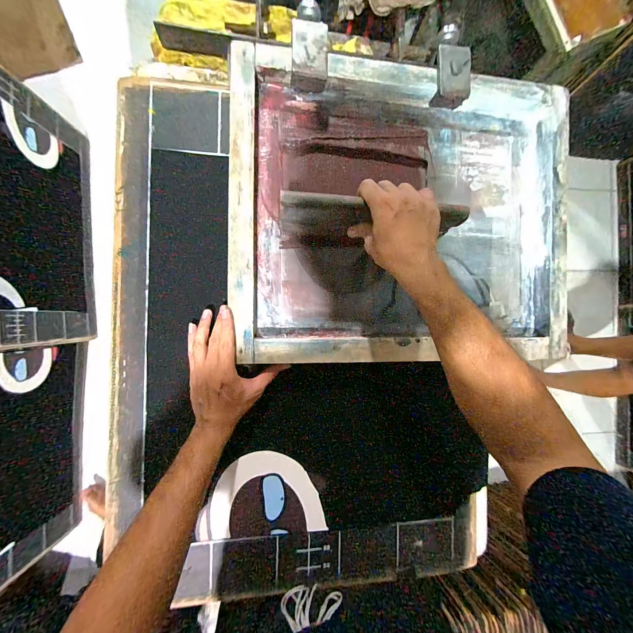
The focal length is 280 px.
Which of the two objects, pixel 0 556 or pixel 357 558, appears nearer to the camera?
pixel 357 558

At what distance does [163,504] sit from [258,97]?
1.888 ft

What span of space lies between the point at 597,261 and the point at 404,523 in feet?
5.685

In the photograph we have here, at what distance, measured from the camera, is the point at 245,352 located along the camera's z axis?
0.402 m

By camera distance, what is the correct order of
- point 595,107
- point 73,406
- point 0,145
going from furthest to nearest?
point 595,107 > point 73,406 > point 0,145

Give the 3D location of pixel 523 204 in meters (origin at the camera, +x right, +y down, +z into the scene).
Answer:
(0.377, -0.204, 0.506)

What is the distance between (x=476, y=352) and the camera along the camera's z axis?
0.288 meters

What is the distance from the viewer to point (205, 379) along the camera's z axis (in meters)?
0.383

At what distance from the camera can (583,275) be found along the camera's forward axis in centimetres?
153.2

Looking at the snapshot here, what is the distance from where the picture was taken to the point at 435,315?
0.301 metres

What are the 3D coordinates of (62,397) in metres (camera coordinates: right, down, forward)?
(-0.932, 0.299, 1.019)

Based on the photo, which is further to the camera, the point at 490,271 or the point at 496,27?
the point at 496,27

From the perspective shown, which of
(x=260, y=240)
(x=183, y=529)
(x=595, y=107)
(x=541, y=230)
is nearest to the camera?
(x=183, y=529)

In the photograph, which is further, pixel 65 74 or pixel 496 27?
pixel 65 74

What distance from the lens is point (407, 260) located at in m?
0.308

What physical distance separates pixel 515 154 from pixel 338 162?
12.94 inches

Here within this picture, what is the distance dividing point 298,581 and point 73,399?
108.0 centimetres

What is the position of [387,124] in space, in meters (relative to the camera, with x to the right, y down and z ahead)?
(0.121, -0.327, 0.473)

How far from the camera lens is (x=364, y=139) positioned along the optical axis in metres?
0.466

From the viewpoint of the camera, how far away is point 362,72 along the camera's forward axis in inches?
16.96

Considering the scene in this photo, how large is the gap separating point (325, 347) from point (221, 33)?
1.582 feet

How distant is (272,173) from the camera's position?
44.1 centimetres

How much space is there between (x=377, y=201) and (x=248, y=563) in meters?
0.558
